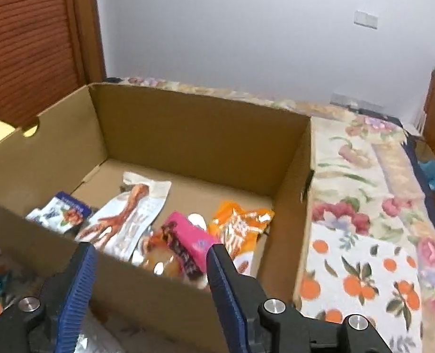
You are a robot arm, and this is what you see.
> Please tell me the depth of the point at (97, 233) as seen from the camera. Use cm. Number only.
28.7
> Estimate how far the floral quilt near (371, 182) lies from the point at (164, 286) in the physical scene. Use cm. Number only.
90.8
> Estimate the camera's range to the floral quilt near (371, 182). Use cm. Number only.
87.7
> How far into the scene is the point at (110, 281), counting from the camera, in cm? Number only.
17.9
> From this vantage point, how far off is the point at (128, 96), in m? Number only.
0.364
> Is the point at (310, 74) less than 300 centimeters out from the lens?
yes
